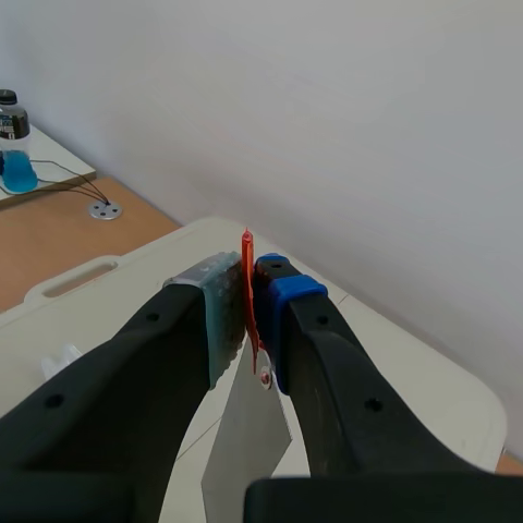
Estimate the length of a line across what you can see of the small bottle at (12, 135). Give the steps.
Real size ≈ 22.3 cm
Edges: (4, 90), (22, 191)
Size in pixels = √((22 − 4)² + (191 − 90)²) = 103 px
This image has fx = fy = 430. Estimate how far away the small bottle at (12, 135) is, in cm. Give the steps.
Depth = focal length × real size ÷ size in pixels = 430 × 22.3 ÷ 103 = 93.1 cm
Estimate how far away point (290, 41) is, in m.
0.674
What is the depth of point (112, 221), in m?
0.990
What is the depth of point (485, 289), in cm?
67.4
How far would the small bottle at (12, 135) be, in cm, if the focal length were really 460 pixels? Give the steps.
Depth = focal length × real size ÷ size in pixels = 460 × 22.3 ÷ 103 = 99.6 cm
